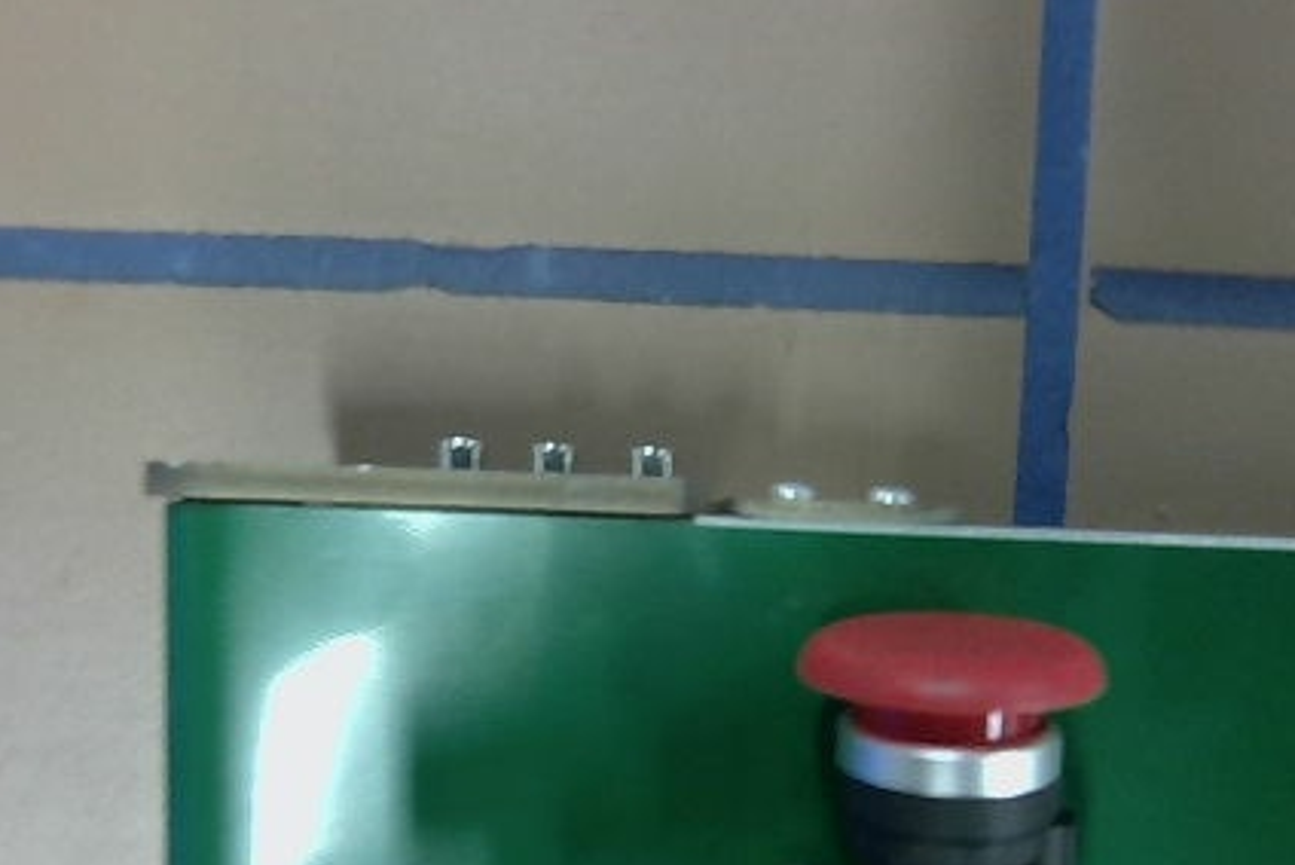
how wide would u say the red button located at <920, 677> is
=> approximately 1.9 centimeters
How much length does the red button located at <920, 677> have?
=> approximately 4.4 centimeters
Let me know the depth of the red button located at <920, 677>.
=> approximately 20.3 centimeters
